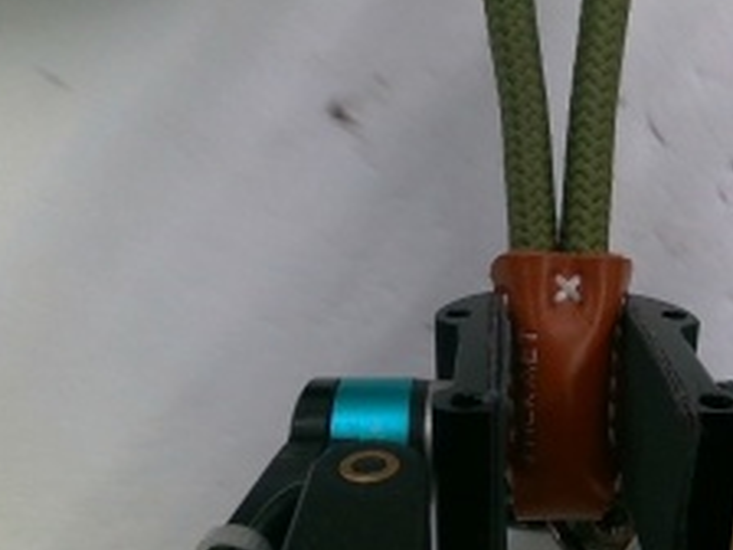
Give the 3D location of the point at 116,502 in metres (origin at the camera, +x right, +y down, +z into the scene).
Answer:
(-0.048, 0.044, 0.144)

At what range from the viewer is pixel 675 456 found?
0.07 m

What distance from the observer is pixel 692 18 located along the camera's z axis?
0.12 m

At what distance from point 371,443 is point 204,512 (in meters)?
0.08

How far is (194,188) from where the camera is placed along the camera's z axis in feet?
0.47

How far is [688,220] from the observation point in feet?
0.40

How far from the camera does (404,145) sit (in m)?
0.14

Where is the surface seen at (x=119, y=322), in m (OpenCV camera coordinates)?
(-0.047, 0.009, 0.146)

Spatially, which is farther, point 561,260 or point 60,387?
point 60,387

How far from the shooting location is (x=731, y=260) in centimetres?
12.1

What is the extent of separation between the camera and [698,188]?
0.404 feet

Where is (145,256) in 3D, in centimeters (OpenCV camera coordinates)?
(-4.1, -0.3, 14.6)

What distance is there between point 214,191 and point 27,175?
37mm

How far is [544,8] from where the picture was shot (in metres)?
0.13

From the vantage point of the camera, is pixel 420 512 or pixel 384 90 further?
pixel 384 90

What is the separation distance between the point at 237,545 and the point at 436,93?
0.09 m

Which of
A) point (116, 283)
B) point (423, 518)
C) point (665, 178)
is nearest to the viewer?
point (423, 518)

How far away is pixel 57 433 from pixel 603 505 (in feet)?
0.36

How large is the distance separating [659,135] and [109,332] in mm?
111

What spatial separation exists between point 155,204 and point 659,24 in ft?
0.33

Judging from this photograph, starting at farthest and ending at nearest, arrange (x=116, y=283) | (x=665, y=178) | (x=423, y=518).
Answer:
(x=116, y=283) → (x=665, y=178) → (x=423, y=518)

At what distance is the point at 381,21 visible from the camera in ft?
0.45

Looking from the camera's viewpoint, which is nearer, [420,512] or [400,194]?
[420,512]
